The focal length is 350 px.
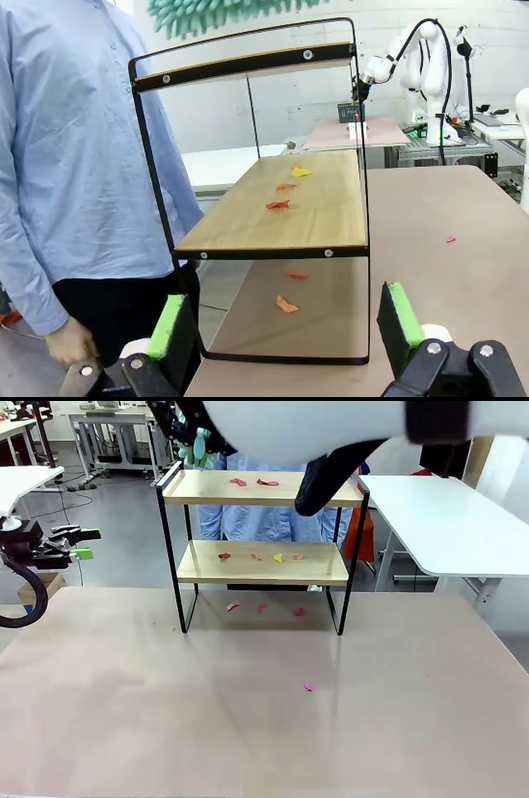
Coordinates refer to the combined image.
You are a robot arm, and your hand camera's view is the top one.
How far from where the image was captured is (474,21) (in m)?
2.683

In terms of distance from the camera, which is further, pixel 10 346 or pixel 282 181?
pixel 10 346

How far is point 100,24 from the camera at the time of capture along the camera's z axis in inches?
20.02

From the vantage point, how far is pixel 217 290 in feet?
6.800

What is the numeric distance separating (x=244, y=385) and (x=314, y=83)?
3.250m

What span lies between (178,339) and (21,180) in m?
0.457

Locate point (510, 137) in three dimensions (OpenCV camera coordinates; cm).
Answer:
(139.2, -35.3, 161.0)

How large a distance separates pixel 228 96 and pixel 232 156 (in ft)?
5.998

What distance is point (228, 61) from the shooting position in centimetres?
28.4

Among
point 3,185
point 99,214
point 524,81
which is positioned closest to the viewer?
point 3,185

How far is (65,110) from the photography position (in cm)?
44.3

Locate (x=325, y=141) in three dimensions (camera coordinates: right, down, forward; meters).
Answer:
(0.350, -0.331, 1.965)

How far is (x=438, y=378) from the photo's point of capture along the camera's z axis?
0.083 metres

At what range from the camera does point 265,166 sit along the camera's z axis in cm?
63.6

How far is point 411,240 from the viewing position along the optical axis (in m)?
0.621

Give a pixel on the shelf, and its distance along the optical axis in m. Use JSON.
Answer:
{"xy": [286, 211], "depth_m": 0.420}

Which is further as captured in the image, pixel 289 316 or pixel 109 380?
pixel 289 316

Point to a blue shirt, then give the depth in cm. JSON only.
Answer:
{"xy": [55, 148], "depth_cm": 44.2}

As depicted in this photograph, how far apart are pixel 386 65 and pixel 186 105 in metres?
1.424
